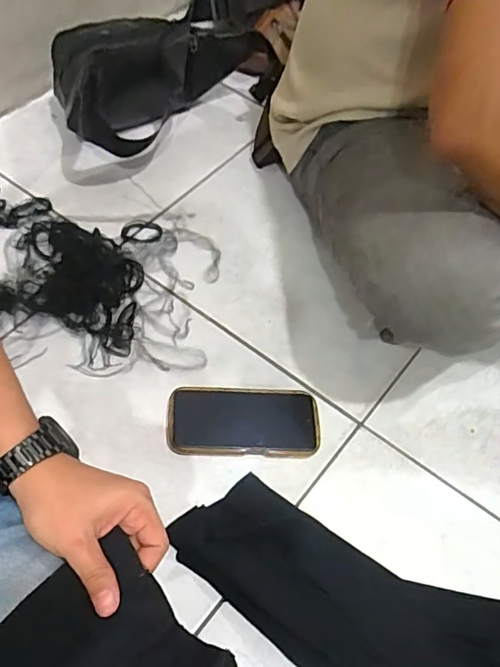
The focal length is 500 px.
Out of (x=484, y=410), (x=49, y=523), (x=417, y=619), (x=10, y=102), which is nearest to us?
(x=49, y=523)

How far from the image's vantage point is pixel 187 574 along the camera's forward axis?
45.1cm

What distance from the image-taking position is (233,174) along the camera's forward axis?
2.692 ft

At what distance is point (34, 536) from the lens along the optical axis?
299 mm

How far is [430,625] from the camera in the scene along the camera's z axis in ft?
1.46

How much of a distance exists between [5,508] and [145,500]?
10.2 cm

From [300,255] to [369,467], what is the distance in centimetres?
30.7

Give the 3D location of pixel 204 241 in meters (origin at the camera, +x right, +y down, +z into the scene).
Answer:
(-0.066, -0.113, 0.720)

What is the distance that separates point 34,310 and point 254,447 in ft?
1.06

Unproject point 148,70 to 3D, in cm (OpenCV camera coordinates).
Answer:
(-14.5, -33.8, 76.9)

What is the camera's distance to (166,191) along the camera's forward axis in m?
0.75

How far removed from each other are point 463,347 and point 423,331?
0.04m

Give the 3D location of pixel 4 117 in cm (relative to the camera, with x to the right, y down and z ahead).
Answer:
(-37.6, -31.2, 81.8)

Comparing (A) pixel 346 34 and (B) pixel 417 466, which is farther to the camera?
(A) pixel 346 34

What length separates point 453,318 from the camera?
44.2 cm

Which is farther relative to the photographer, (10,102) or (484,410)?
(10,102)

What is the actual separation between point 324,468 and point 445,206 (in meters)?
0.27

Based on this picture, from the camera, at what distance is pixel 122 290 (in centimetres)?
64.6

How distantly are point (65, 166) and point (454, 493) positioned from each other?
687 mm

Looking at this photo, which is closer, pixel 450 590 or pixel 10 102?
pixel 450 590

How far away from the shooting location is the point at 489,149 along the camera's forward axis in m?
0.42

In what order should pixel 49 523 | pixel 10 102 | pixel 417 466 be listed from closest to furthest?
pixel 49 523, pixel 417 466, pixel 10 102

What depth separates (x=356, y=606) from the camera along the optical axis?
0.44 metres
